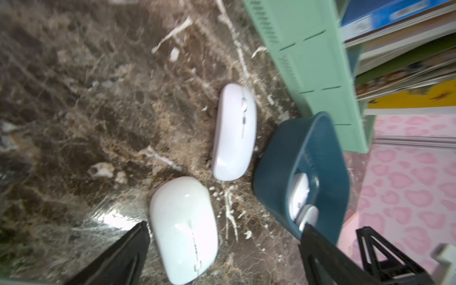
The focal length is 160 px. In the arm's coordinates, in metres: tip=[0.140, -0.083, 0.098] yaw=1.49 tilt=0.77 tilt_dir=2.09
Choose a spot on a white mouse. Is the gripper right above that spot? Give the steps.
White mouse: at (182, 219)
Spot straight below the gripper: (178, 197)
Offset right in the image ≈ 0.002 m
Offset up in the image ≈ -0.018 m
Image right, in the arm's axes = (cos(yaw), sin(yaw)) = (cos(1.49), sin(1.49)) = (0.081, 0.997)
Image up, in the arm's axes = (-sin(yaw), cos(yaw)) = (-0.997, 0.081)
Move = offset right × image right + offset up × image up = 0.002 × (0.081, 0.997) + (-0.018) × (-0.997, 0.081) = (0.018, 0.001) m
Goal = tip + move = (0.140, -0.083) + (0.018, 0.001) = (0.158, -0.082) m
Distance to move = √(0.018² + 0.001²) = 0.018 m
Lined up (within 0.02 m)? 0.018 < 0.02, so yes
